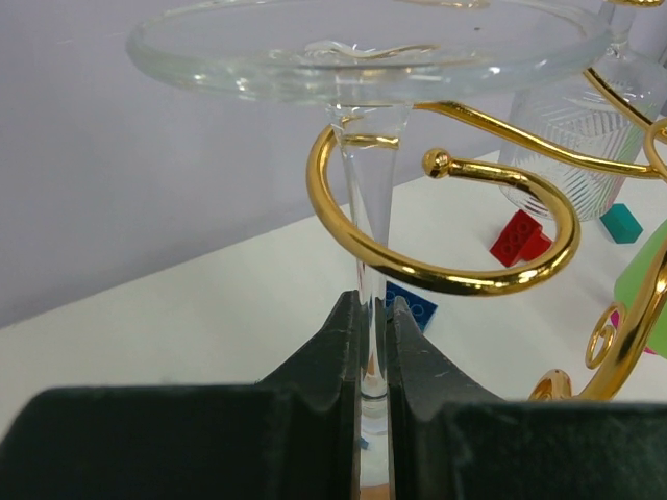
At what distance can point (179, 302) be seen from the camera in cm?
47.3

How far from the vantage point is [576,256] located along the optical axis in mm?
530

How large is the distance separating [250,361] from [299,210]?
0.688 ft

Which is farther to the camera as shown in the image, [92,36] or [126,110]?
[126,110]

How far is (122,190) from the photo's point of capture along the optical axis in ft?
1.429

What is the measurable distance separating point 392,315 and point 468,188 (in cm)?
53.3

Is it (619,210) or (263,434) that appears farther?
(619,210)

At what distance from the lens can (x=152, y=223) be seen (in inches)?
18.74

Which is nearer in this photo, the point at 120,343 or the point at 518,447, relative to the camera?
the point at 518,447

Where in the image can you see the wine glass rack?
[446, 282]

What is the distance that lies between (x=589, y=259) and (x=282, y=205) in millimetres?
381

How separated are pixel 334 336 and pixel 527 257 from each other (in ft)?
1.544

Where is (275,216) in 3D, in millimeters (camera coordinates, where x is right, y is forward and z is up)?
(-69, 556, 41)

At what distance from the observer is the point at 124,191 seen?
1.435 ft

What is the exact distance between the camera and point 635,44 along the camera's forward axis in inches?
27.62

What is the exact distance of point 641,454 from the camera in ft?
0.094

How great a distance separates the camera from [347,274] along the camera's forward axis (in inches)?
19.85

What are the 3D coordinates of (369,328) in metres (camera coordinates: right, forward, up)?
(0.009, 0.111, -0.019)
